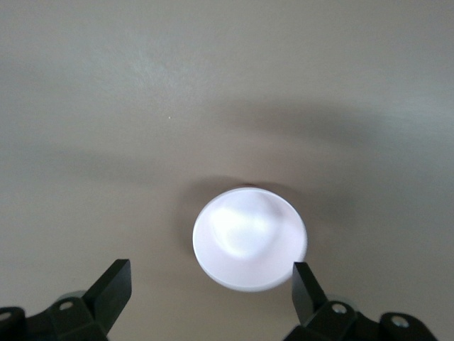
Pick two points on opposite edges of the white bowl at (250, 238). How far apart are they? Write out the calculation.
Actual span ≈ 12.6 cm
Edges: (193, 239), (306, 239)
Span in the image = 306 - 193 = 113 px
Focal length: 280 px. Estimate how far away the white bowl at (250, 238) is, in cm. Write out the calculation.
Depth = focal length × actual span / span in the image = 280 × 12.6 / 113 = 31.2 cm
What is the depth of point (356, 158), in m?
0.301
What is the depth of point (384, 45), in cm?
27.2
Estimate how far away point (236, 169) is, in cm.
31.0
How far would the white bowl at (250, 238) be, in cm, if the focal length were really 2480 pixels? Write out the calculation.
Depth = focal length × actual span / span in the image = 2480 × 12.6 / 113 = 276.5 cm
